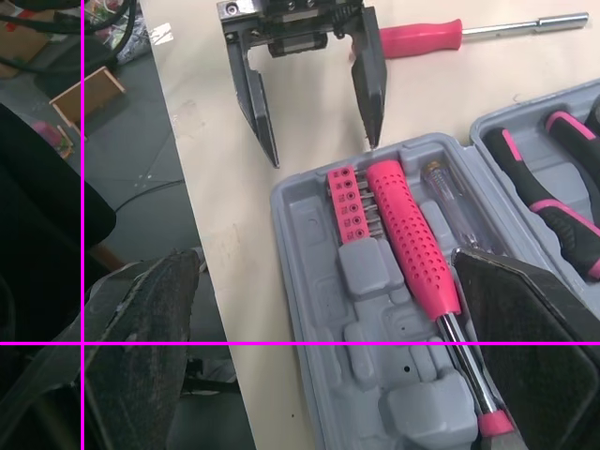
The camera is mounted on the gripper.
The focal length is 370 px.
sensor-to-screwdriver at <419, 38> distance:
306 millimeters
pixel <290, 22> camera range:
211 millimeters
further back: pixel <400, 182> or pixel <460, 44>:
pixel <460, 44>
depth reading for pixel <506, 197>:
198 millimeters
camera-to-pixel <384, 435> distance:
158 millimeters
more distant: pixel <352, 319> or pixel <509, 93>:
pixel <509, 93>
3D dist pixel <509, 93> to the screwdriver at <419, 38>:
87 millimeters
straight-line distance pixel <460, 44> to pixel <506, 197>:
185 millimeters
